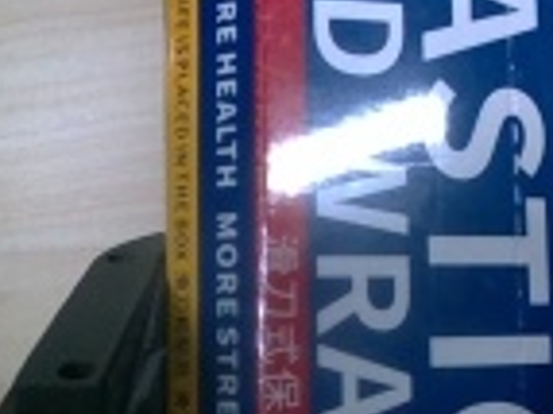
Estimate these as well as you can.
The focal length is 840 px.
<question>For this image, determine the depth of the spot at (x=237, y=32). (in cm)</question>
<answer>8.7 centimetres</answer>
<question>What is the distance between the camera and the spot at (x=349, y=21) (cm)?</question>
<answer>8.9 centimetres</answer>
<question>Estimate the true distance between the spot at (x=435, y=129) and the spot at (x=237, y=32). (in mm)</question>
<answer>23 millimetres</answer>
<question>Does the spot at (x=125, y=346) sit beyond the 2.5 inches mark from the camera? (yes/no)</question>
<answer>yes</answer>
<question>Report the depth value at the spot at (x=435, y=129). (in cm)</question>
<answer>8.8 centimetres</answer>
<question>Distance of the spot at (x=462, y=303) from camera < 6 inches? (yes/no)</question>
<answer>yes</answer>
